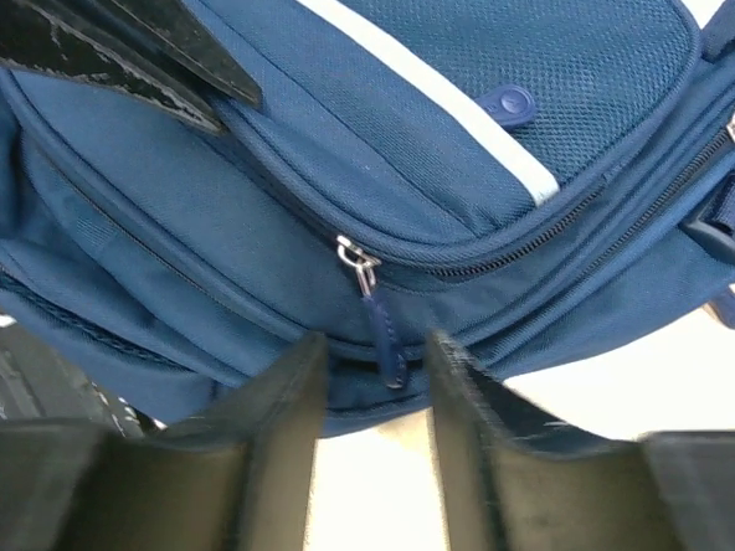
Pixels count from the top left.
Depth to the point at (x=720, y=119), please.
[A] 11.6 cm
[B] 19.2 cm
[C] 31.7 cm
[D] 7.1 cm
B
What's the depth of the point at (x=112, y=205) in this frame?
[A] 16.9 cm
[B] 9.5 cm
A
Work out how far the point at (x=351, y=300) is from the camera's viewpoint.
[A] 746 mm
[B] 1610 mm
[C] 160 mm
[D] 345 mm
C
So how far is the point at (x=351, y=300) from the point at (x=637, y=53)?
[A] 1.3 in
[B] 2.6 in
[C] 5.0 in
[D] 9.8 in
C
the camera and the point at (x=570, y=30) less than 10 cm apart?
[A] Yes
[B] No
B
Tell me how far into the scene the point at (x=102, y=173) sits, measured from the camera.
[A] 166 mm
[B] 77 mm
A
